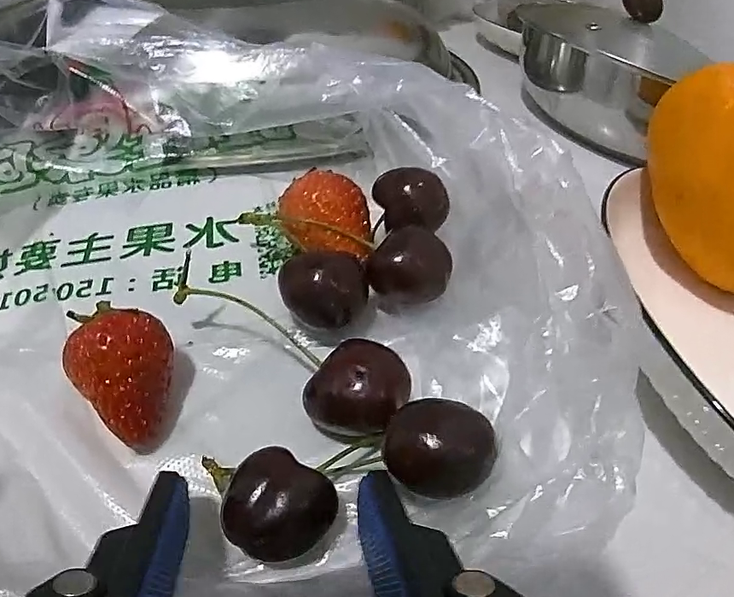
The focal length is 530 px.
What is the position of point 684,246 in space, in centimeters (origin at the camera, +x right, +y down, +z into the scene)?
(12.9, -2.3, 18.4)

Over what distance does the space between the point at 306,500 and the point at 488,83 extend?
0.353 meters

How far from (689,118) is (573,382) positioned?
11.9 cm

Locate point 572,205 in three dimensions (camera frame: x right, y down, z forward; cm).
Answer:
(7.2, -3.3, 17.1)

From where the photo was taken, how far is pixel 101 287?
18.2 cm

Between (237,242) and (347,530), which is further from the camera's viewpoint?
(237,242)

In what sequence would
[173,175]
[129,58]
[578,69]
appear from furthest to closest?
[578,69], [173,175], [129,58]

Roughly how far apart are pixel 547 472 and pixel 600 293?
2.05 inches

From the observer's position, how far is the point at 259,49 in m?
0.207

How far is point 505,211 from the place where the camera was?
0.167 metres

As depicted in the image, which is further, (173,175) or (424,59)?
(424,59)

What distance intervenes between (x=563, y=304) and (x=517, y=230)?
0.030m

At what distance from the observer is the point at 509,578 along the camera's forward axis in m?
0.115

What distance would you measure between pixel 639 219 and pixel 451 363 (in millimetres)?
128

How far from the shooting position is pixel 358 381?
13.4 cm

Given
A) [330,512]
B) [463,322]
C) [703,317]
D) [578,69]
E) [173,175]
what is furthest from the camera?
[578,69]

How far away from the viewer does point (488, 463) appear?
0.116 metres

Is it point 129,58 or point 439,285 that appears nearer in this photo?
point 439,285

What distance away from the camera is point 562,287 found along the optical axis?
140 mm

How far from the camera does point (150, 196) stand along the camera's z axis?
0.229 meters

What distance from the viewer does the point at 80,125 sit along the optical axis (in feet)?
0.735

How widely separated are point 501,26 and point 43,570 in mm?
492

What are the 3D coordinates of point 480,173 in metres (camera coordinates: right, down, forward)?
(0.041, -0.044, 0.181)
